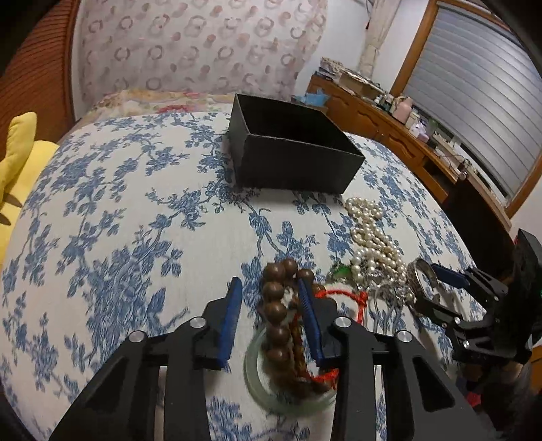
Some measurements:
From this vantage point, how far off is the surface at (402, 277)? The depth is 0.174 m.
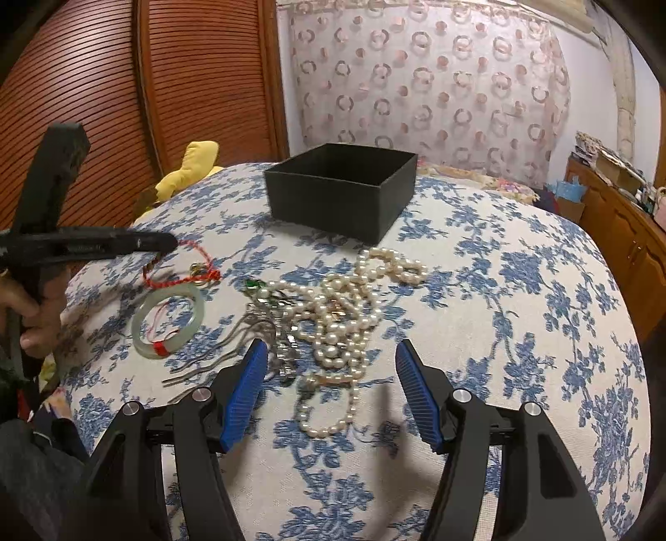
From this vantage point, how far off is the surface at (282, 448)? The depth is 0.108 m.
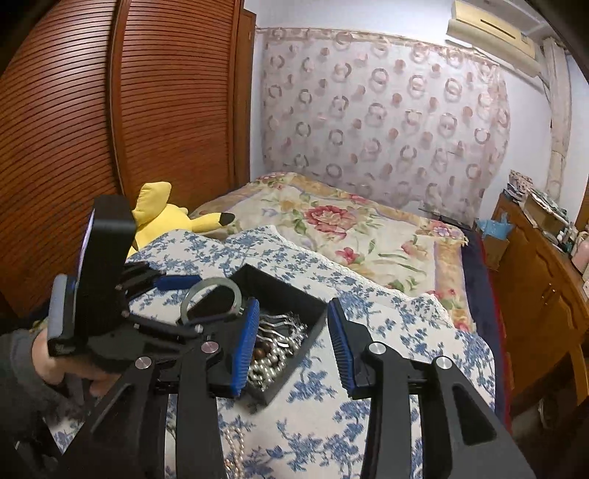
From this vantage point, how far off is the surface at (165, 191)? The depth is 0.630 m.
